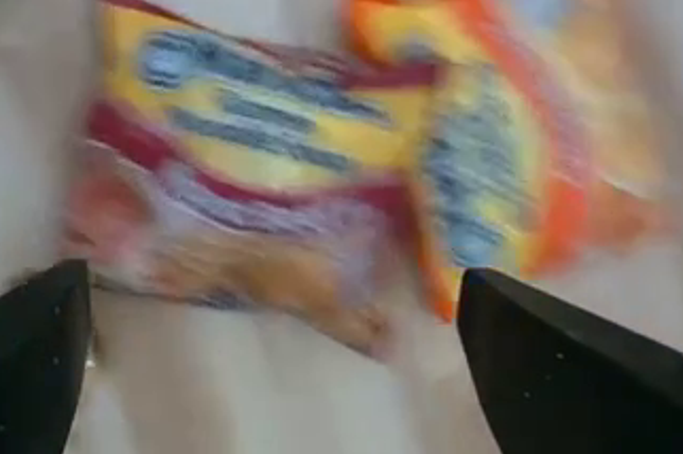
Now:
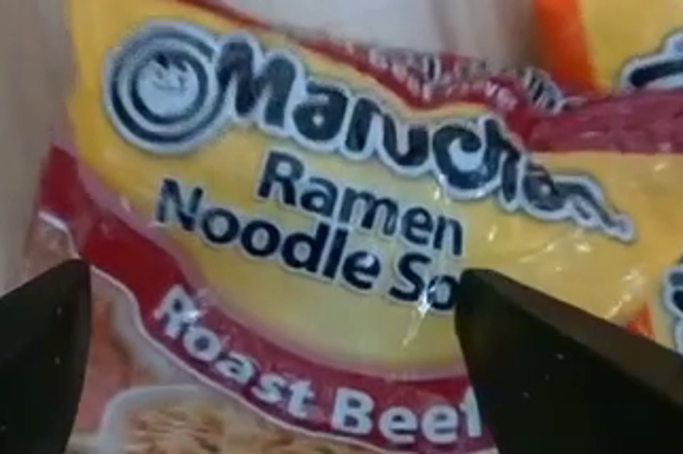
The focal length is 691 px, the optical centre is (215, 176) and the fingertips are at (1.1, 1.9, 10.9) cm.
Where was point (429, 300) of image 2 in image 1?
[302, 156]
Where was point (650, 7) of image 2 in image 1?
[404, 21]
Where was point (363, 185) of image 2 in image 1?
[267, 103]
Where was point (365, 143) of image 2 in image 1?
[269, 85]
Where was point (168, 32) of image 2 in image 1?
[165, 34]
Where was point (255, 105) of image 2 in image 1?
[214, 68]
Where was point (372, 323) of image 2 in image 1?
[276, 169]
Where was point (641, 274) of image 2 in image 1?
[403, 146]
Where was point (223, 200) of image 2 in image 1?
[200, 114]
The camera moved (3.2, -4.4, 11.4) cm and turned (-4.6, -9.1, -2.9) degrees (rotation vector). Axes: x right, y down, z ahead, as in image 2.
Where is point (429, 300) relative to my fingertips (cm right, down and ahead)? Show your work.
Match in image 1: (302, 156)
Lens distortion: small
Without the rotation = (302, 156) rotated by (4.6, 9.1, 2.9) degrees = (420, 106)
Disparity in y = 106 - 300 = -194 px
Pixels from centre = 106 - 176 = -70 px
Depth = (focal length * move down - pixels from centre * move ahead) / disparity = (691 * (-4.4) - (-70) * 11.4) / (-194) = (-3040.4 - (-798)) / (-194) = -2242.4 / (-194) = 11.6 cm
Right of the camera = (x - centre x) * depth / focal length = (429 - 215) * 11.6 / 691 = 3.6 cm
Down from the camera = (y - centre y) * depth / focal length = (300 - 176) * 11.6 / 691 = 2.1 cm
From the fingertips = (right, down, depth) - fingertips = (3.6, 2.1, 11.6) - (1.1, 1.9, 10.9) = (2.5, 0.2, 0.7) cm
Is that point where the fingertips would close? maybe
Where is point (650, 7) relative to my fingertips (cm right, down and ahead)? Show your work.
Match in image 1: (404, 21)
Lens distortion: small
Without the rotation = (404, 21) rotated by (4.6, 9.1, 2.9) degrees = (544, -36)
Disparity in x = 544 - 650 = -106 px
Pixels from centre = 544 - 215 = 329 px
Depth = (focal length * move right - pixels from centre * move ahead) / disparity = (691 * 3.2 - 329 * 11.4) / (-106) = (2211.2 - 3750.6) / (-106) = -1539.4 / (-106) = 14.5 cm
Right of the camera = (x - centre x) * depth / focal length = (650 - 215) * 14.5 / 691 = 9.1 cm
Down from the camera = (y - centre y) * depth / focal length = (7 - 176) * 14.5 / 691 = -3.5 cm
From the fingertips = (right, down, depth) - fingertips = (9.1, -3.5, 14.5) - (1.1, 1.9, 10.9) = (8.0, -5.4, 3.6) cm
Is that point where the fingertips would close? no
